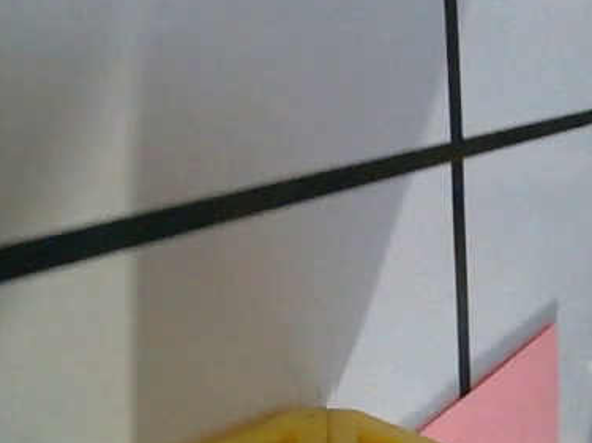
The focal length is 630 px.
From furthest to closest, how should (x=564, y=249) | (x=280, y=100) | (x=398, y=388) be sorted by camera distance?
1. (x=564, y=249)
2. (x=398, y=388)
3. (x=280, y=100)

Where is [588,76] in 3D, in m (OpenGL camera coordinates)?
(0.070, 0.035, -0.148)

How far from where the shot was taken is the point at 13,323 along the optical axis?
0.213ft

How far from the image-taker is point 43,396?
0.223ft

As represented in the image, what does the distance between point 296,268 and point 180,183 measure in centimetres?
2.3

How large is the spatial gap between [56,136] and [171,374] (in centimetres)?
3.2

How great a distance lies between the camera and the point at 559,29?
0.136 metres

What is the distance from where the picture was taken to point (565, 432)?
16.1 cm

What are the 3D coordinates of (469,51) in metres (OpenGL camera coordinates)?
(0.032, 0.031, -0.114)

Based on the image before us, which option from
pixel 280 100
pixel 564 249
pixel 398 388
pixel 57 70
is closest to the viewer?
pixel 57 70

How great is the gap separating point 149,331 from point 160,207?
1.5 cm

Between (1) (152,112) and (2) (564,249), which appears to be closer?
(1) (152,112)

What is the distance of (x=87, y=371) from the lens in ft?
0.233

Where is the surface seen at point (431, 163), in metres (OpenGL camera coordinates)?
(0.024, 0.010, -0.110)

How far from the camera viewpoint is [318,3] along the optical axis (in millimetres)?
88

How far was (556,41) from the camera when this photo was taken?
13.6 cm

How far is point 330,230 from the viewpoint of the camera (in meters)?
0.095

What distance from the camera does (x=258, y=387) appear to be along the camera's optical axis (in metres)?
0.088

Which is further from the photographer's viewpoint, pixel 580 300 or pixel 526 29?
pixel 580 300

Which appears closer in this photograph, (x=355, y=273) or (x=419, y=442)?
(x=419, y=442)

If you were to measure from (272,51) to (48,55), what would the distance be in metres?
0.030

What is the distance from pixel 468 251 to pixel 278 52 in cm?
5.8

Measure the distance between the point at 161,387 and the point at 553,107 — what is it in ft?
0.348
